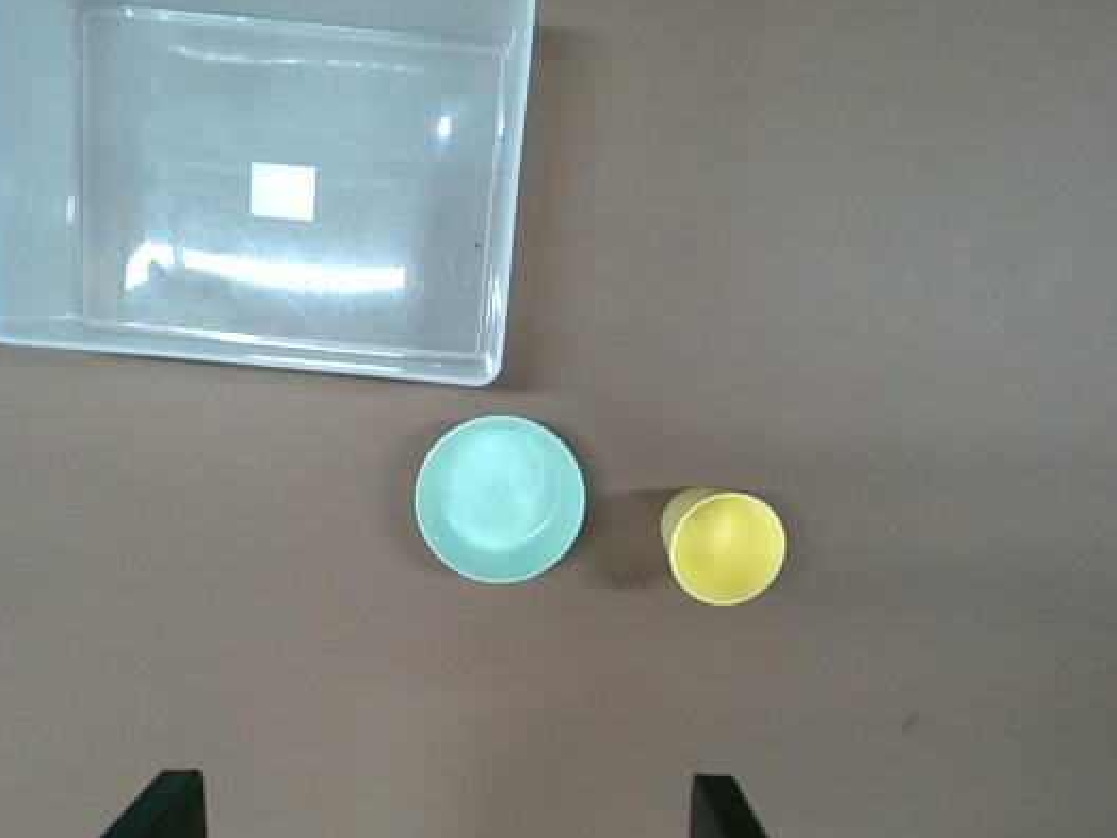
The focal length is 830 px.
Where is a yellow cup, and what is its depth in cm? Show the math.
Location: (721, 536)
Edges: (723, 493), (723, 604)
Size in pixels = 604 − 493 = 111 px
True size ≈ 7.6 cm
Distance from the camera = focal length × true size / size in pixels = 830 × 7.6 / 111 = 56.8 cm
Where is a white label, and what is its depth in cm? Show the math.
Location: (282, 188)
Edges: (253, 190), (314, 193)
Size in pixels = √((314 − 253)² + (193 − 190)²) = 61 px
True size ≈ 4.4 cm
Distance from the camera = focal length × true size / size in pixels = 830 × 4.4 / 61 = 59.9 cm
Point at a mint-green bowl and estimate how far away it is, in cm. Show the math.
Location: (499, 482)
Edges: (416, 500), (585, 500)
Size in pixels = 585 − 416 = 169 px
True size ≈ 12.4 cm
Distance from the camera = focal length × true size / size in pixels = 830 × 12.4 / 169 = 60.9 cm
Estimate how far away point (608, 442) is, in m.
0.62
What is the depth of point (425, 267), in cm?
59.1
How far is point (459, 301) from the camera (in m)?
0.60
